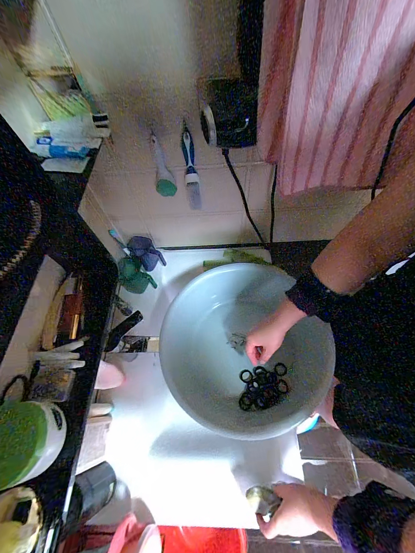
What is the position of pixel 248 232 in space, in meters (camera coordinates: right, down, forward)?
(0.131, -0.142, 0.745)

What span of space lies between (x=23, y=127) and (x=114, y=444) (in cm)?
69.3

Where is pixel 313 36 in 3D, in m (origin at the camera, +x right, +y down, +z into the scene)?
(0.106, -0.240, 0.233)

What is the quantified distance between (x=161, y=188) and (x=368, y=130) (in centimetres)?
42.3

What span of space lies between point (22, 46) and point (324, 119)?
1.546 feet

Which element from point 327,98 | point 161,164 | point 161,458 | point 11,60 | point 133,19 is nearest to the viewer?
point 133,19

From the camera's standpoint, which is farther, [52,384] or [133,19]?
[52,384]

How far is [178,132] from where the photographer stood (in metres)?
0.452

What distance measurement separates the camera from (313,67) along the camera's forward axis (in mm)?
259

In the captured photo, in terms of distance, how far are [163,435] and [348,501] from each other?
0.440 meters

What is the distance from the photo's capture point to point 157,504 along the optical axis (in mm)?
522

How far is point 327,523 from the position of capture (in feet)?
1.199

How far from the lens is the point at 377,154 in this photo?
1.110ft

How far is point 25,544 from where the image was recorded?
277 mm

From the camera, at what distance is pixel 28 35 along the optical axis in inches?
13.83

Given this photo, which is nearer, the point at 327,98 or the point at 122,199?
the point at 327,98

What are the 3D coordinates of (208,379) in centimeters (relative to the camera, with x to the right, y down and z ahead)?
(0.3, 27.5, 62.2)

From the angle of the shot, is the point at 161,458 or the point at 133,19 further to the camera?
the point at 161,458

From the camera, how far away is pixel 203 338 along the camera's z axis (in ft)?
2.179

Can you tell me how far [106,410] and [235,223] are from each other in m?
0.612

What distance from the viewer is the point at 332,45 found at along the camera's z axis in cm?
23.8

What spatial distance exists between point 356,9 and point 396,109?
0.132 m

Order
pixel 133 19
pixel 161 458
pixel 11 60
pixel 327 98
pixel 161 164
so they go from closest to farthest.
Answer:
pixel 133 19 → pixel 327 98 → pixel 11 60 → pixel 161 164 → pixel 161 458
